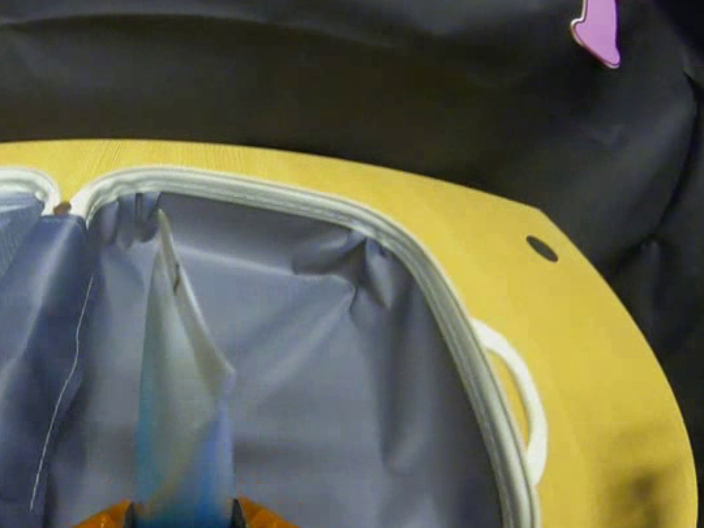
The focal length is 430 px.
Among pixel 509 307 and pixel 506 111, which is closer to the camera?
pixel 509 307

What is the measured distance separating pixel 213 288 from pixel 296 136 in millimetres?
299

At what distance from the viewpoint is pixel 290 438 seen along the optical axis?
186 millimetres

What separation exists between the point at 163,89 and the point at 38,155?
155 millimetres

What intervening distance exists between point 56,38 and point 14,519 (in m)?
0.46

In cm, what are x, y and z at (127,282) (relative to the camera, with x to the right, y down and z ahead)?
(-12.4, 0.9, 20.8)

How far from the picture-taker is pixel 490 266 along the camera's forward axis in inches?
17.06

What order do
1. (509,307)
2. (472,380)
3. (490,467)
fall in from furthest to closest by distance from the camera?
(509,307) → (472,380) → (490,467)

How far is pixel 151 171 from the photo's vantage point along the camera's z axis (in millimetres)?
218

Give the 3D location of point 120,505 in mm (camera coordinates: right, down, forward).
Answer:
(-72, 92, 101)

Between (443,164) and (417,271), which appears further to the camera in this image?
(443,164)

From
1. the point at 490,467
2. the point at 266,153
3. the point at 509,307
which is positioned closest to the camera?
the point at 490,467

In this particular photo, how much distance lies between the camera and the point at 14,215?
17.6cm

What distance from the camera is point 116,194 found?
20.4cm

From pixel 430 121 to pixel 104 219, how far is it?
43.6 cm

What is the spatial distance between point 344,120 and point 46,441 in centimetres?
47.0

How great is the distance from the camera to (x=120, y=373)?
0.16m

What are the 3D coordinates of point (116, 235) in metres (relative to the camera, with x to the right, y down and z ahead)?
(-0.133, -0.023, 0.213)

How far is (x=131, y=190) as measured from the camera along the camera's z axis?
211 mm

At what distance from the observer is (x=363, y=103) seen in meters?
0.47

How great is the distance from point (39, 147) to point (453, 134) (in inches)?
19.79

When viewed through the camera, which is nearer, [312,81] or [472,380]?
[472,380]

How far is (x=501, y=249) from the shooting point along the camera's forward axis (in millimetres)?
477
